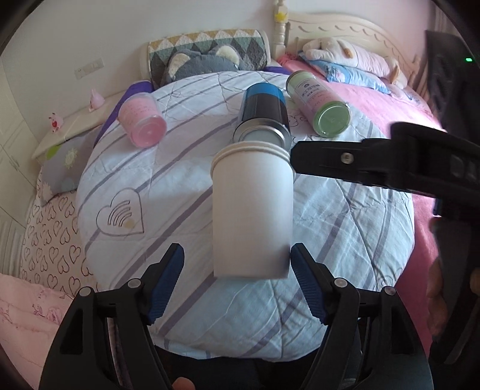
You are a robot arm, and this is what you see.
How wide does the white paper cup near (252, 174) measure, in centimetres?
5.6cm.
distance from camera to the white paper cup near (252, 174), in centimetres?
12.0cm.
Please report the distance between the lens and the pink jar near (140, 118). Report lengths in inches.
7.9in.
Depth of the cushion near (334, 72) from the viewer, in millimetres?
760mm.
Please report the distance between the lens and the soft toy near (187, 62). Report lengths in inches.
28.2in.
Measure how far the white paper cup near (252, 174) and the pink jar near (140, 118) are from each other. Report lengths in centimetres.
18.0cm.
